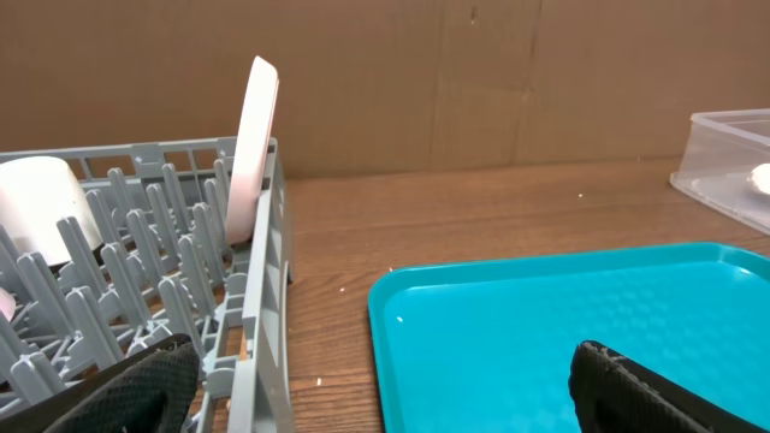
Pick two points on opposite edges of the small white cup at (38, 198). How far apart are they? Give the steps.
Physical size ≈ 9.9 cm
Endpoints: (23, 159), (63, 263)
Apparent size = √((63 - 23)² + (263 - 159)²) = 111 px
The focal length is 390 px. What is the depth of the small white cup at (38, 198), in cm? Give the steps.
Depth = focal length · physical size / apparent size = 390 · 9.9 / 111 = 34.8 cm
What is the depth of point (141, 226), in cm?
33.0
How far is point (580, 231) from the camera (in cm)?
47.8
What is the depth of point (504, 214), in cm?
51.6
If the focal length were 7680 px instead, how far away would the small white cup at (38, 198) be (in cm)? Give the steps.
Depth = focal length · physical size / apparent size = 7680 · 9.9 / 111 = 685.0 cm
